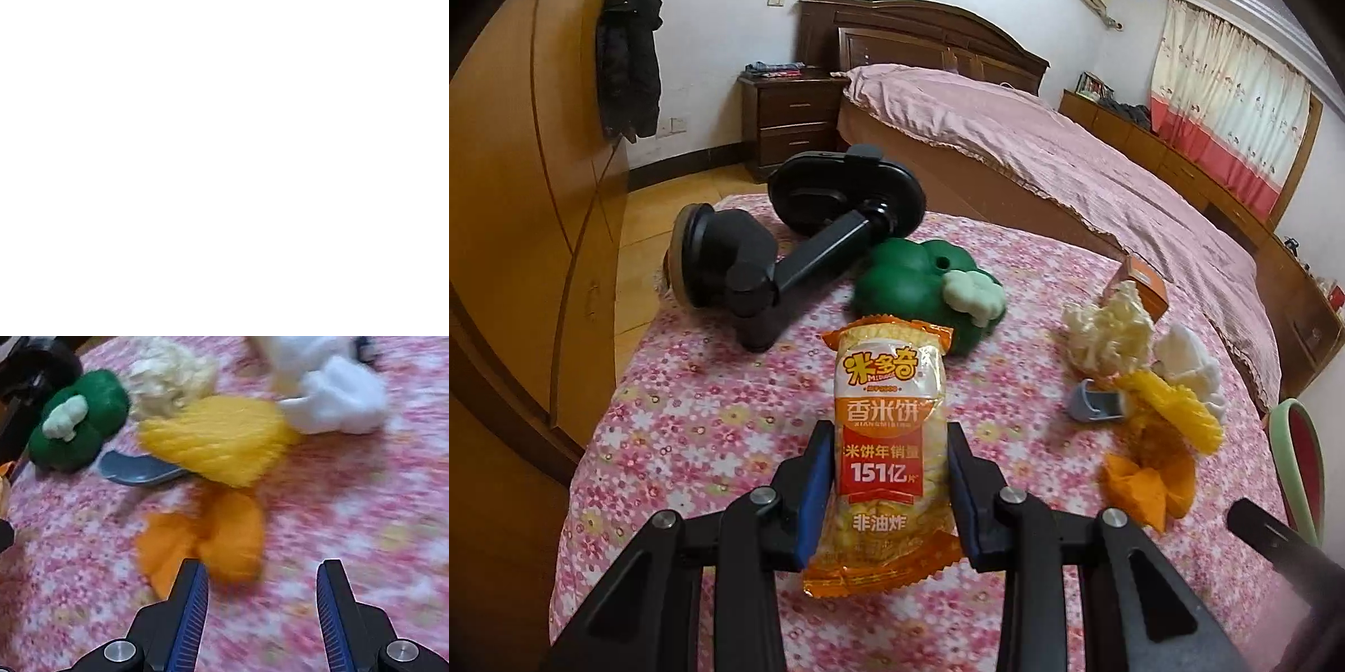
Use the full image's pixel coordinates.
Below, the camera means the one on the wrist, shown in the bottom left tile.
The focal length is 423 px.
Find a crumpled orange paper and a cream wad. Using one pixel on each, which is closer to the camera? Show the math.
Crumpled orange paper: pixel (221, 533), depth ≈ 17.7 cm
Cream wad: pixel (169, 375), depth ≈ 21.0 cm
Depths: 17.7 < 21.0
Closer to the camera: crumpled orange paper
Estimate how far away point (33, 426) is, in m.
0.322
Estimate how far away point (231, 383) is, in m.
0.267
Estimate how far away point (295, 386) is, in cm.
17.8
